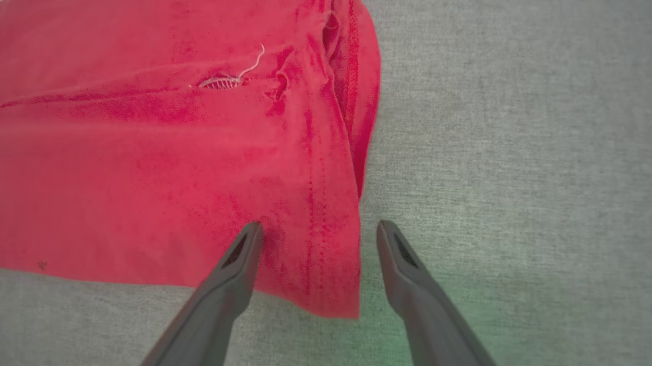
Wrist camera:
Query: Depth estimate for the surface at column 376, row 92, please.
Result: about 5.7 inches
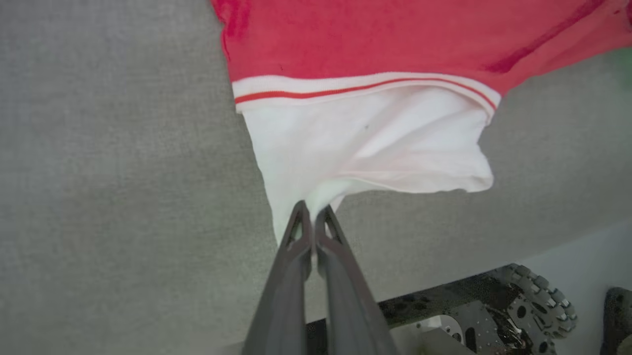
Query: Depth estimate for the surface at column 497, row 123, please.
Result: about 7.6 inches
